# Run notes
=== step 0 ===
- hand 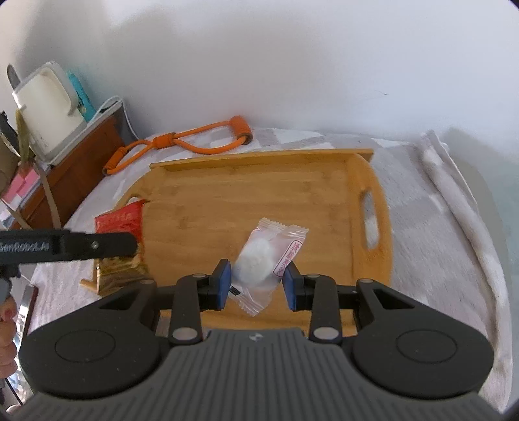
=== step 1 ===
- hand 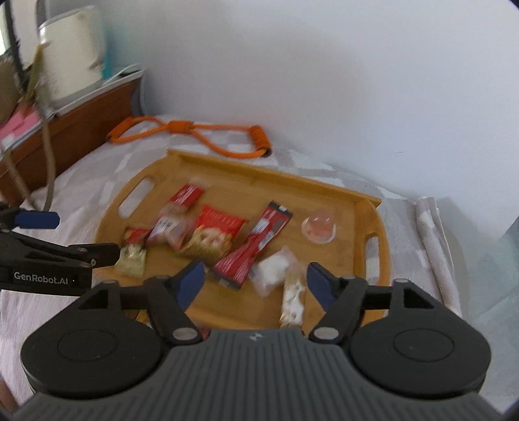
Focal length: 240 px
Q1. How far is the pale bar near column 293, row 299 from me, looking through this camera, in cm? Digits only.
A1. 22.9

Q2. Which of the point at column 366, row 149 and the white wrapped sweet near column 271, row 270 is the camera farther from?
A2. point at column 366, row 149

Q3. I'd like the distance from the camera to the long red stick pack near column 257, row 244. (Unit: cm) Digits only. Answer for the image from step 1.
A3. 27.3

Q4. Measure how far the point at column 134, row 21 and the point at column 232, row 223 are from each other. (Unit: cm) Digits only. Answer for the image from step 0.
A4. 54.4

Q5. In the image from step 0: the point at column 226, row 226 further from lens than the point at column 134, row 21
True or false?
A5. false

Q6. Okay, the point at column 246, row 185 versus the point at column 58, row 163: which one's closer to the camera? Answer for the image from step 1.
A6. point at column 246, row 185

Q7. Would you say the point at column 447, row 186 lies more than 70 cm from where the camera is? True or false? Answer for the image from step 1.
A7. false

